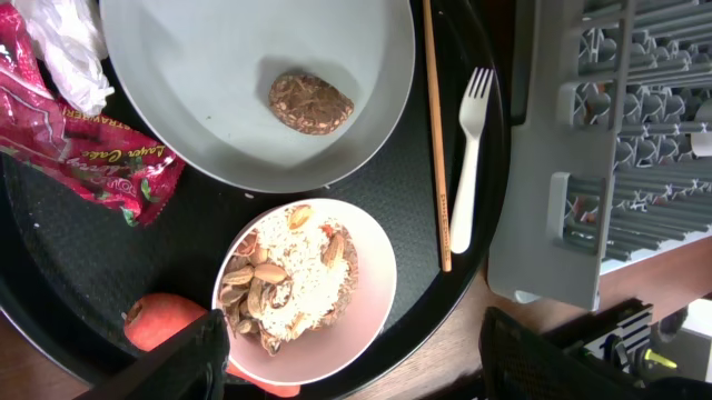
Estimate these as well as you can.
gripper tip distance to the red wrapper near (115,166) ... 0.166 m
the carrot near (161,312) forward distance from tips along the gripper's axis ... 0.080 m
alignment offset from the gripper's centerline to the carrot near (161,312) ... left by 0.108 m, down by 0.072 m
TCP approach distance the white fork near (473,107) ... 0.242 m
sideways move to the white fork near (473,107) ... right by 0.099 m
